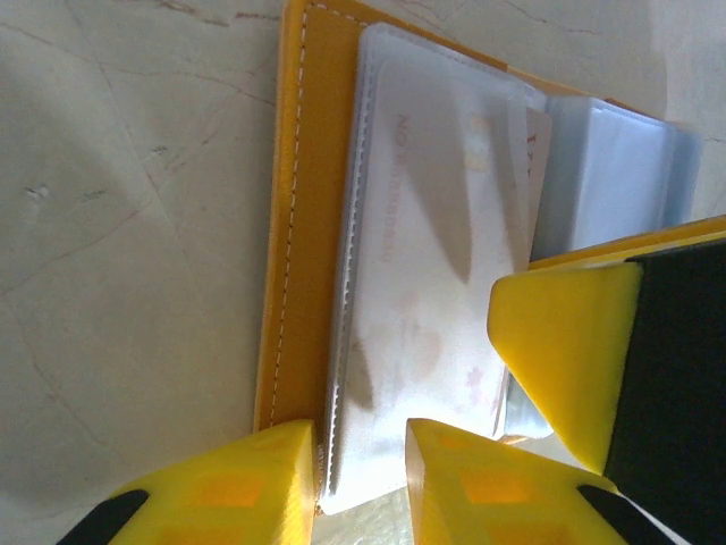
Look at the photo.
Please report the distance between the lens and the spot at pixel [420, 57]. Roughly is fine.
Approximately 8 centimeters.
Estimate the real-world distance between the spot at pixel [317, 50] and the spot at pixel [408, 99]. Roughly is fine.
Approximately 2 centimeters.
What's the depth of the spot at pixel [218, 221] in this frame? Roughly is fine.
Approximately 8 centimeters.
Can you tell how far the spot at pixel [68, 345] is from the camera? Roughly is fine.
Approximately 7 centimeters.
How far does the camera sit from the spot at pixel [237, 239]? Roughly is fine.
Approximately 8 centimeters.
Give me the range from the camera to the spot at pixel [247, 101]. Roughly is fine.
Approximately 8 centimeters.
